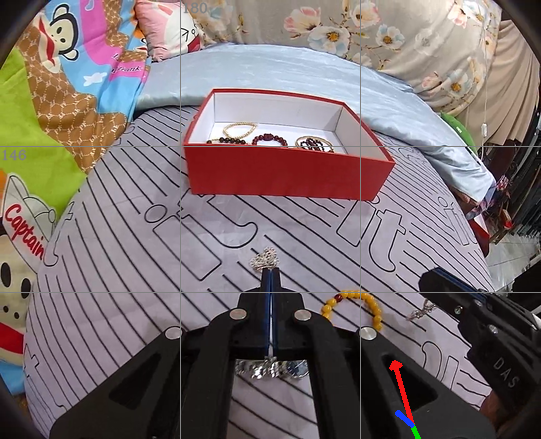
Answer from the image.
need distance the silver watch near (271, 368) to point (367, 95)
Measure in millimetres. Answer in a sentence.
They're about 687 millimetres apart.
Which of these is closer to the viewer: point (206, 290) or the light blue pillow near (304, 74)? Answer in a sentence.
Point (206, 290) is in front.
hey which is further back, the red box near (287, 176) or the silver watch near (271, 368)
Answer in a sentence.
The red box sits farther back.
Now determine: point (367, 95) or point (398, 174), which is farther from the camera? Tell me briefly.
Point (367, 95), I'd say.
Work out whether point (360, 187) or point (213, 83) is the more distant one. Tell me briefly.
point (213, 83)
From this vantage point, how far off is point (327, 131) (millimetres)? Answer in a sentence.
I'd estimate 352 millimetres.
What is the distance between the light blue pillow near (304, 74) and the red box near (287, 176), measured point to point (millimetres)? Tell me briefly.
Somewhere around 513 millimetres.
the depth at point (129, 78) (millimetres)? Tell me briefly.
325 millimetres or so.
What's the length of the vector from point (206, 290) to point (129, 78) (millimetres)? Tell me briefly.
approx 518 millimetres
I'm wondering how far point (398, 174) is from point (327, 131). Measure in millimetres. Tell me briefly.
Around 151 millimetres, point to point.
